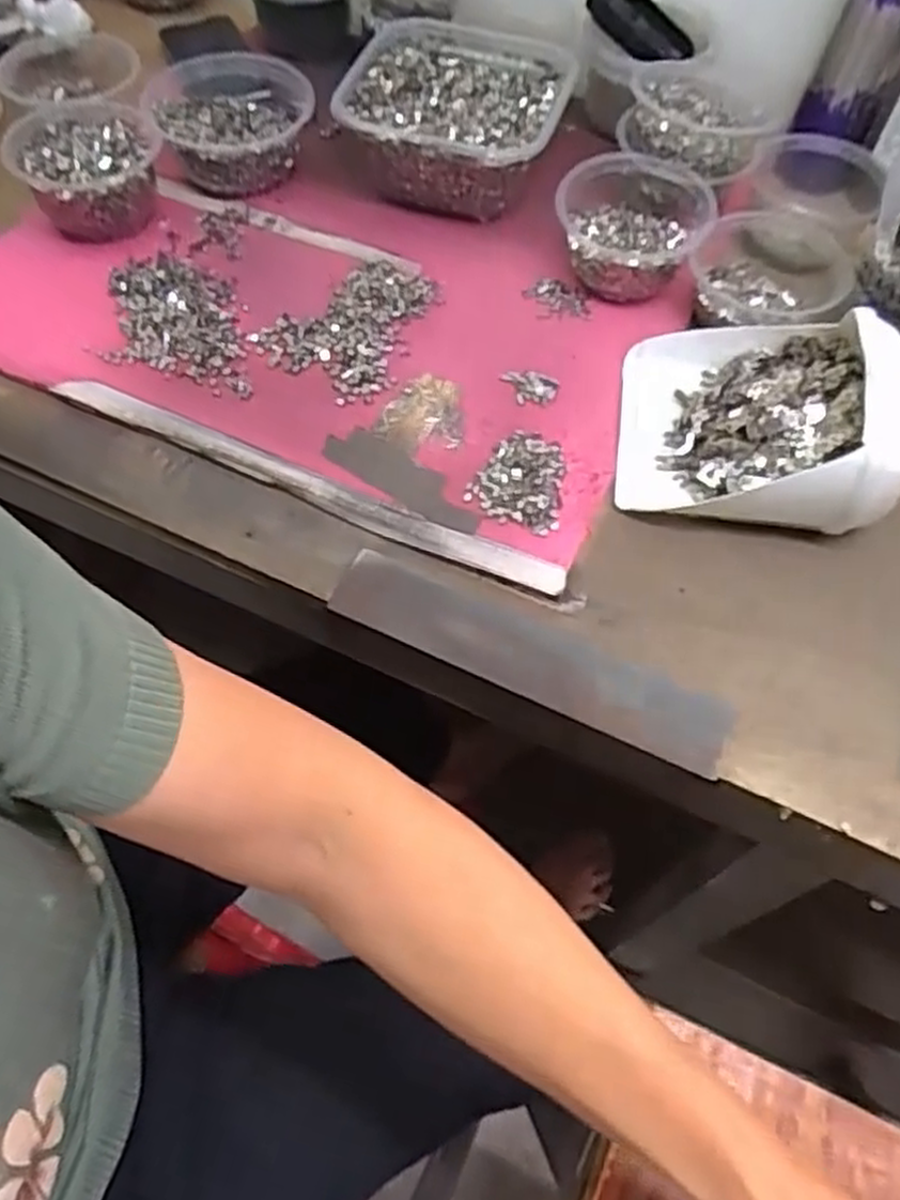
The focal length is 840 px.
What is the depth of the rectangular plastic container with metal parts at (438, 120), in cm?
70.1
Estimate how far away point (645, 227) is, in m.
0.618
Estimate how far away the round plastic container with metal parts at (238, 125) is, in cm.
70.2
